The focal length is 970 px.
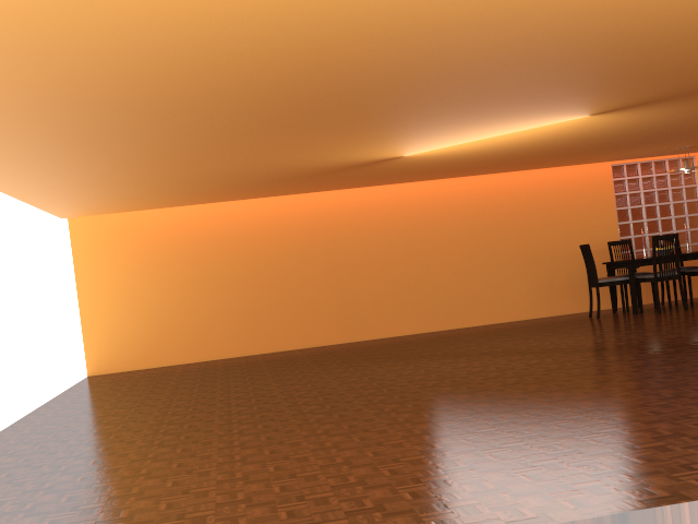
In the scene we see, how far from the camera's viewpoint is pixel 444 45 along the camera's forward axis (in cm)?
426

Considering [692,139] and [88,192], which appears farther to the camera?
[692,139]

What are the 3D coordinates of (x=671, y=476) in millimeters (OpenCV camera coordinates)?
(1038, 690, 3065)

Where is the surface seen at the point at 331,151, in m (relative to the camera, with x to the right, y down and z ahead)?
(-0.13, -0.84, 7.36)

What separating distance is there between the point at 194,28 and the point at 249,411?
3.04 m

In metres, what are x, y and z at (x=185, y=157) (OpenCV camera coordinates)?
(-1.14, -0.72, 6.82)

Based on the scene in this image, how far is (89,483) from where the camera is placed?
422 centimetres

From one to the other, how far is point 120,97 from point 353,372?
3.61 meters

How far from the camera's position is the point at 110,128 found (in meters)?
5.34

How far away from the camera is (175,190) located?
29.0ft

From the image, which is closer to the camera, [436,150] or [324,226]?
[436,150]

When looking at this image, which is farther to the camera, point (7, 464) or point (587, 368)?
point (587, 368)

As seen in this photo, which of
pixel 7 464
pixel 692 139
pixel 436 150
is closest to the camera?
pixel 7 464

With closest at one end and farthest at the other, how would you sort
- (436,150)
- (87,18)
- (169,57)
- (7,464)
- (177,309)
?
1. (87,18)
2. (169,57)
3. (7,464)
4. (436,150)
5. (177,309)

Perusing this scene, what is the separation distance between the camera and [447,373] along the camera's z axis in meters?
6.74

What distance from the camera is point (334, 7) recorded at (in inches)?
136

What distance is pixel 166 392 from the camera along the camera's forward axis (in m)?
7.85

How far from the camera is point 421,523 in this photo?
2.87m

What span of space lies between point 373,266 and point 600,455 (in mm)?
7698

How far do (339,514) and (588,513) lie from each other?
31.8 inches

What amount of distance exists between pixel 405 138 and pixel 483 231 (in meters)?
4.41

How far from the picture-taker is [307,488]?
3.56 metres

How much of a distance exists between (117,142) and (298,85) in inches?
61.6
